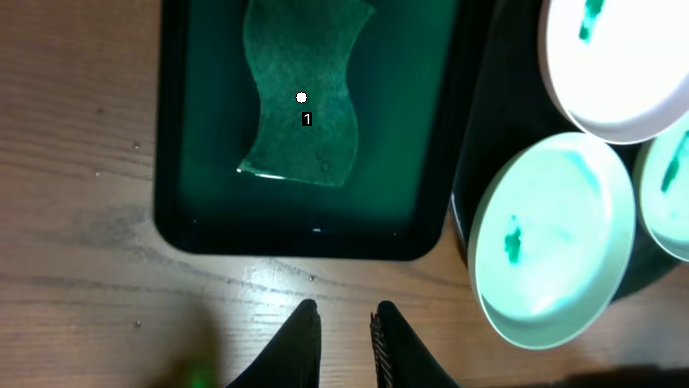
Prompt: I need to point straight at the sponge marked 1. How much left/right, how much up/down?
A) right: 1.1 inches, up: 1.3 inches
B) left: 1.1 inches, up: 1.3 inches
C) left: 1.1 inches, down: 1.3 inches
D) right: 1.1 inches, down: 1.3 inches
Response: B)

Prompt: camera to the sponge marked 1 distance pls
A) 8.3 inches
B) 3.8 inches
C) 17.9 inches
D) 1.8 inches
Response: A)

